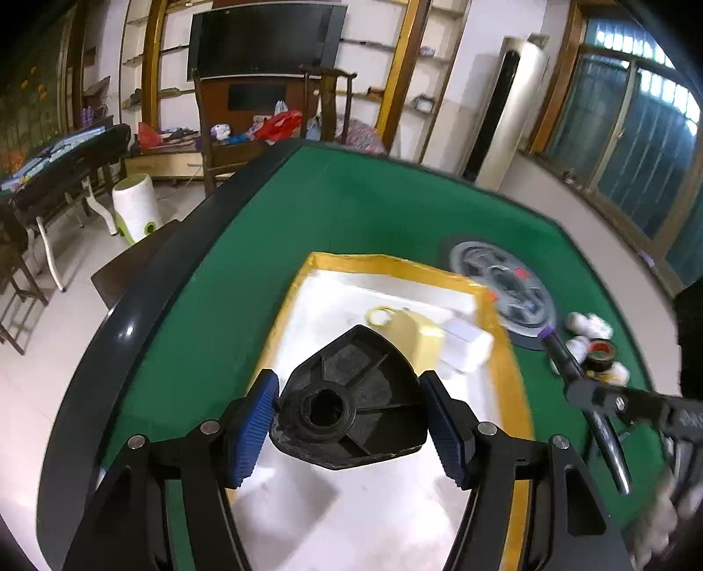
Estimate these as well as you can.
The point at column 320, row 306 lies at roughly 237 mm from the camera.
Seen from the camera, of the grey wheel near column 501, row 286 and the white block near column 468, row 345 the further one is the grey wheel.
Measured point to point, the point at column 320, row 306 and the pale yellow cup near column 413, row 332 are 95 mm apart.
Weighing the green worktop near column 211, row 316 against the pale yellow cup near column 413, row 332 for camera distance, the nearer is the pale yellow cup.
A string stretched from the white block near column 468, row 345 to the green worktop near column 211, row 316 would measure 216 mm.
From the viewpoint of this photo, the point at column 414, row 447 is 93 mm away.
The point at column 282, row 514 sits 123 mm from the camera.
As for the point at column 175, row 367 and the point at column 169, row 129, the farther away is the point at column 169, row 129.
